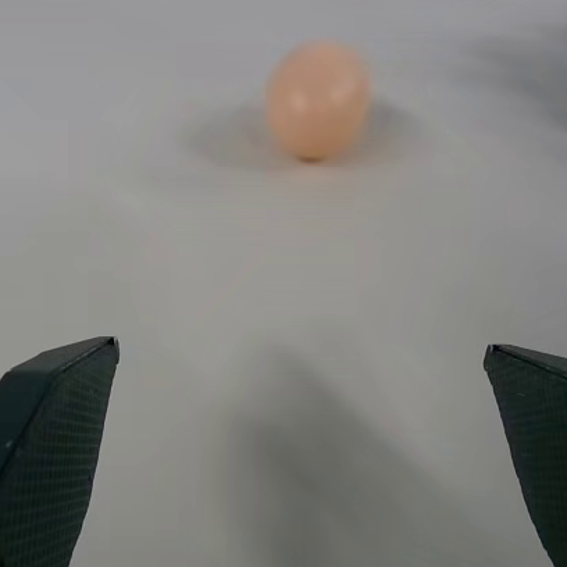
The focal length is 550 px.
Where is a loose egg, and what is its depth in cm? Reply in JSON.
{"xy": [317, 102], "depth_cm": 20.5}
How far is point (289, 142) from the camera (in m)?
0.217
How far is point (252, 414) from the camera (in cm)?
13.6
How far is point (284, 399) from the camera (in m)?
0.139
